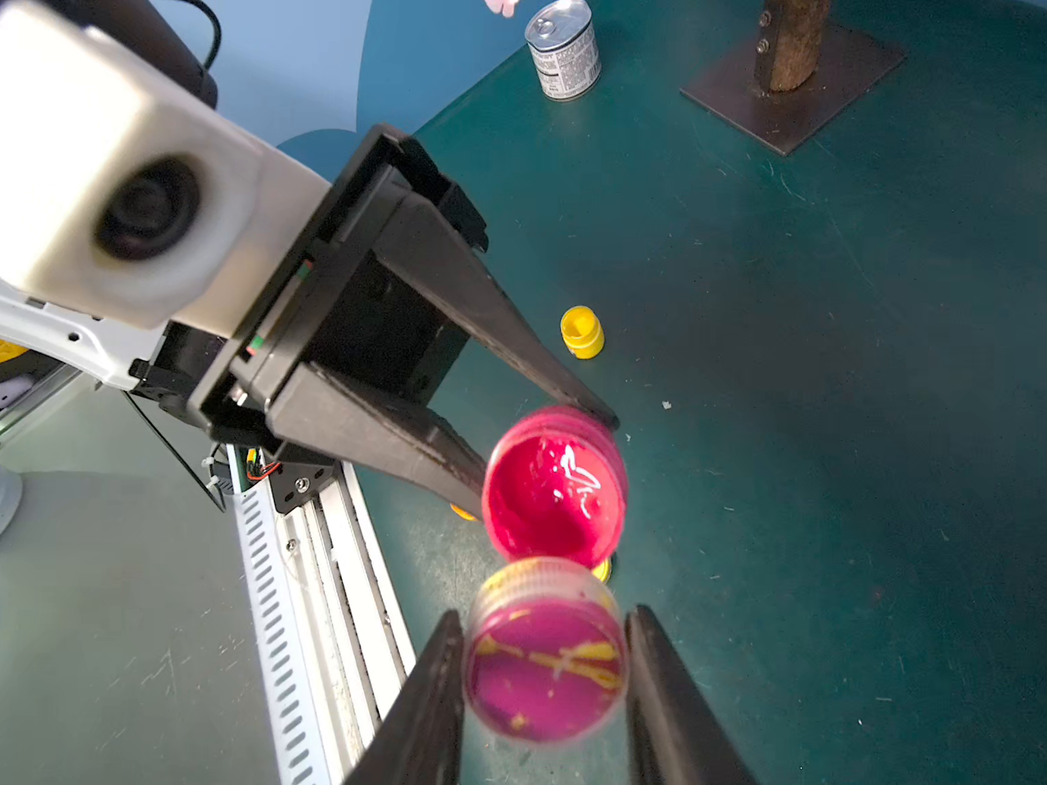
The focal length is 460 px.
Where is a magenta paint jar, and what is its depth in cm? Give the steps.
Position in the image: (547, 637)
Edges: (467, 650), (626, 650)
Size in the image = 626 − 467 = 159 px
True size ≈ 2.9 cm
Distance = focal length × true size ÷ size in the image = 460 × 2.9 ÷ 159 = 8.4 cm
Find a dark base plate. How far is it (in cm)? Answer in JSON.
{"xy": [778, 118], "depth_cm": 43.5}
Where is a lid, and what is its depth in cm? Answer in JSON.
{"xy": [547, 26], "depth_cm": 52.1}
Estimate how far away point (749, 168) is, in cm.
42.7
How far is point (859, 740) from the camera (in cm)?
25.7
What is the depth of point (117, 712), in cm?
41.5
